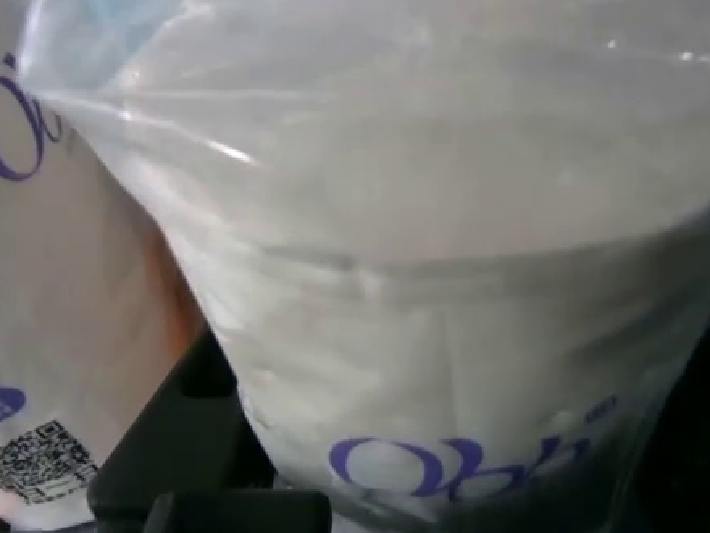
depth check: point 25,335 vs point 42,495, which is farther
I'd go with point 42,495.
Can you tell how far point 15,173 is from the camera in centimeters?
12.2 centimetres or so.
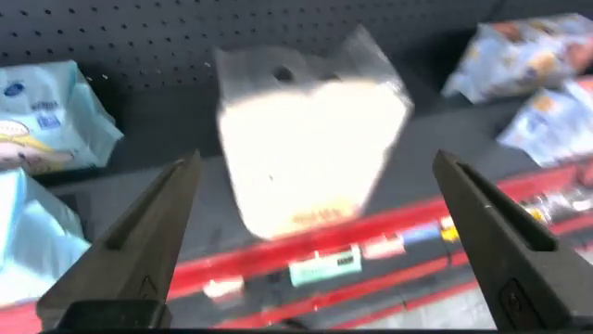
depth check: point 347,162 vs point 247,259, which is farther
I'd go with point 247,259.
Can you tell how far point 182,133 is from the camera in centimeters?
43.8 centimetres or so.
